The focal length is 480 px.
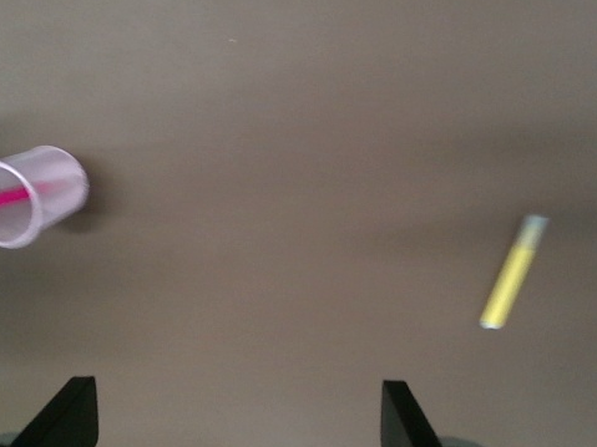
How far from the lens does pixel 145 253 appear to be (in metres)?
0.56

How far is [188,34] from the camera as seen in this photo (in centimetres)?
47.4

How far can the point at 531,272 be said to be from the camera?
1.663 feet

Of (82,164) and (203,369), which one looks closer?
(82,164)

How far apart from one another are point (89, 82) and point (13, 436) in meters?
0.54

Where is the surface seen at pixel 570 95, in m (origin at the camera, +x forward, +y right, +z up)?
(0.449, 0.249, 0.118)

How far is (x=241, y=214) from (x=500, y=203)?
26.8 cm

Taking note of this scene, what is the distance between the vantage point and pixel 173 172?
52.4 cm

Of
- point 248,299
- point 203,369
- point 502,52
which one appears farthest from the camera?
point 203,369

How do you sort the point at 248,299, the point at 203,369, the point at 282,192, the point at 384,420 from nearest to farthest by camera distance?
the point at 384,420
the point at 282,192
the point at 248,299
the point at 203,369

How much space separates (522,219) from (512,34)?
17.8cm

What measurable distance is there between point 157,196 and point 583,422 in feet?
1.78

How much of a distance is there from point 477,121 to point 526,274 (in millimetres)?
169

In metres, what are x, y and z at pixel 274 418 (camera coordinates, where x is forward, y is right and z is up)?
(0.614, -0.030, -0.248)

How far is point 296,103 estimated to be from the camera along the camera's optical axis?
483mm

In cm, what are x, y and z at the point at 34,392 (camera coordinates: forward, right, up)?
(65.9, -37.0, -23.8)

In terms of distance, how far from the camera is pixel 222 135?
50.3 cm

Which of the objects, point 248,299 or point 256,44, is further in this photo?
point 248,299

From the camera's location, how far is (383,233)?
0.52 meters

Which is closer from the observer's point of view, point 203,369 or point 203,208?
point 203,208

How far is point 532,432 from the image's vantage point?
570 mm

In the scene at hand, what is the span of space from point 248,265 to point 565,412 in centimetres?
39.3

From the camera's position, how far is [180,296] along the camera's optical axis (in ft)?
1.88
